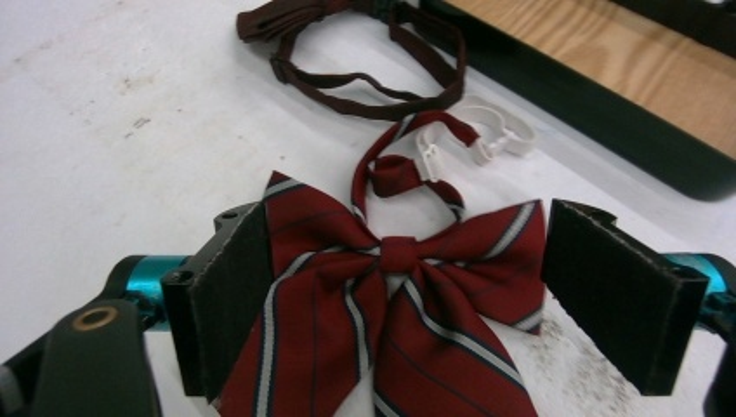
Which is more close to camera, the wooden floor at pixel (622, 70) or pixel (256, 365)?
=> pixel (256, 365)
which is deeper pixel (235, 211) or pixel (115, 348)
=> pixel (235, 211)
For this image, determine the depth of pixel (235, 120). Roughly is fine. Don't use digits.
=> two hundred six millimetres
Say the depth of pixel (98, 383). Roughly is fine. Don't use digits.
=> forty-seven millimetres
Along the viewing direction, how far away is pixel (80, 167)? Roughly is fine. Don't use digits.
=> one hundred ninety-three millimetres
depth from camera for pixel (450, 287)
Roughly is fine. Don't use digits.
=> one hundred fifty-two millimetres
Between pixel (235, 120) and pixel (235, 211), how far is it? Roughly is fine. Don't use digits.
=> one hundred twenty-nine millimetres
